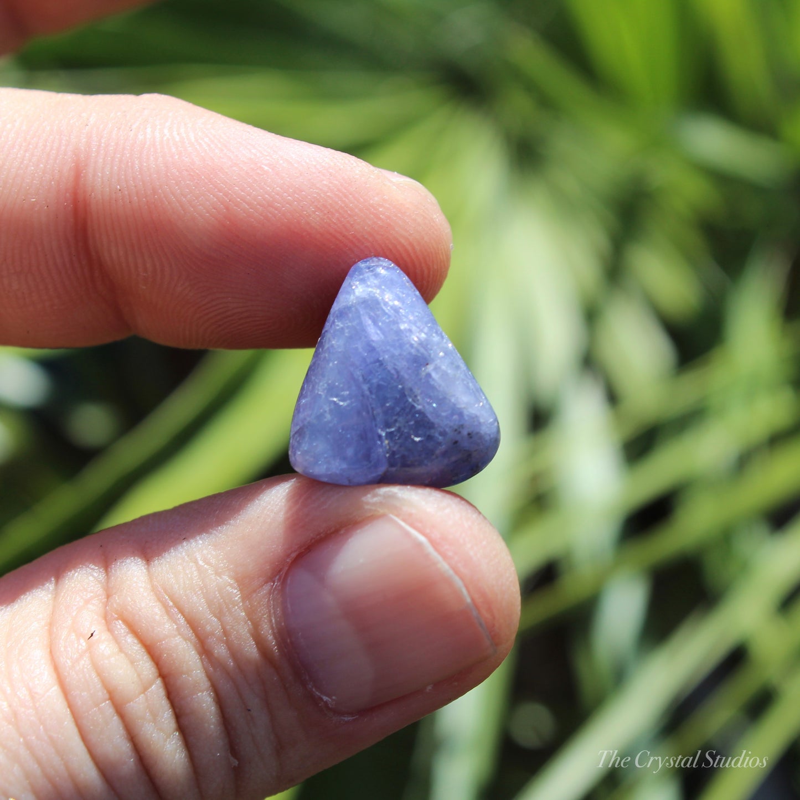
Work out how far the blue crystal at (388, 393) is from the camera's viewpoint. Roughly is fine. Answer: The camera is 8 cm from the blue crystal at (388, 393).
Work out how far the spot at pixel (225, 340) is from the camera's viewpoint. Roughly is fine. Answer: The camera is 10 cm from the spot at pixel (225, 340).
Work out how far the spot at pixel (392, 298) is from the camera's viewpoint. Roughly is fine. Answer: The camera is 9 cm from the spot at pixel (392, 298).
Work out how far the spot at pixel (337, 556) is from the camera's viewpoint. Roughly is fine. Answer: The camera is 8 cm from the spot at pixel (337, 556).
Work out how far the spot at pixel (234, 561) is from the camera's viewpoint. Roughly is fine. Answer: The camera is 8 cm from the spot at pixel (234, 561).
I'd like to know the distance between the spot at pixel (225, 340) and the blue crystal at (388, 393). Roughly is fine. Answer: Roughly 2 cm in a straight line.
